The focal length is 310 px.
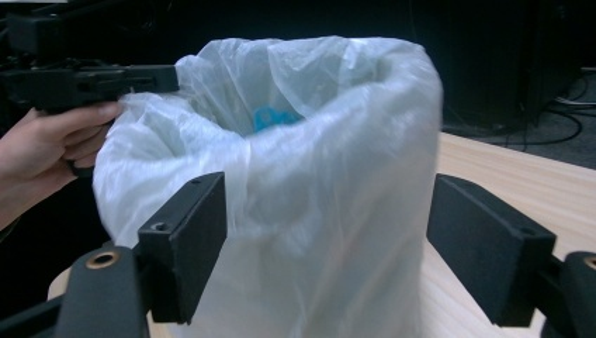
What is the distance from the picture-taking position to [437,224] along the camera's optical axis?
0.10 metres

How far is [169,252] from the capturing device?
0.07 m

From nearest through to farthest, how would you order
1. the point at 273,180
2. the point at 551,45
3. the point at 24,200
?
the point at 273,180 → the point at 24,200 → the point at 551,45

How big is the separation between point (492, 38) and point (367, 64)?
4.437 feet

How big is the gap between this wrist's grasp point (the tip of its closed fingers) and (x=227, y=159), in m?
0.06

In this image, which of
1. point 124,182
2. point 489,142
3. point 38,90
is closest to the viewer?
point 124,182

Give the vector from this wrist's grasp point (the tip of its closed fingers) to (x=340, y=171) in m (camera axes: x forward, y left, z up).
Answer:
(0.046, -0.013, 0.005)

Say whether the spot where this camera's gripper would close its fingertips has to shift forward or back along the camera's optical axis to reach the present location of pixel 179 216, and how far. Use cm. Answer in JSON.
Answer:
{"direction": "back", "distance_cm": 4.0}

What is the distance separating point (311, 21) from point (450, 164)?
0.95 m

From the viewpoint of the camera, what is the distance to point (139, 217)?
0.17m

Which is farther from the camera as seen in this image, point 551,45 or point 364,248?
point 551,45

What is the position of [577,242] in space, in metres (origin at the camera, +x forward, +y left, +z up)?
(0.279, -0.257, -0.068)

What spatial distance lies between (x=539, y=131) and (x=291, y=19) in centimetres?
127.8

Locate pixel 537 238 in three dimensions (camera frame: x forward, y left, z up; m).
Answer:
(0.063, -0.050, -0.015)

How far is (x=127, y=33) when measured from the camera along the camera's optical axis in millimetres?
882

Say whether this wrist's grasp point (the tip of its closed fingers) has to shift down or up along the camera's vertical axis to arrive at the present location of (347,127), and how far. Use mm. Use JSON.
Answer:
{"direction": "up", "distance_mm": 28}

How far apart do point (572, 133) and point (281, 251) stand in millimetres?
1763

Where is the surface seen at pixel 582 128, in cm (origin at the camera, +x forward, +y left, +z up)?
(138.6, -130.1, 18.2)

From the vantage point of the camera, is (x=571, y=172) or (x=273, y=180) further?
(x=571, y=172)

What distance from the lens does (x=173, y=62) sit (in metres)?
0.99

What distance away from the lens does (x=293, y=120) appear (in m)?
0.32

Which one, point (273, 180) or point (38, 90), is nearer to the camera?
point (273, 180)

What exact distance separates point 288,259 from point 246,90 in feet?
0.65

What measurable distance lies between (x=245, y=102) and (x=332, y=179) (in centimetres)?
18.8

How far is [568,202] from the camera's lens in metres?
0.32

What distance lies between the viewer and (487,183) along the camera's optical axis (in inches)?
14.56

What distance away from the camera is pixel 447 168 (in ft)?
1.36
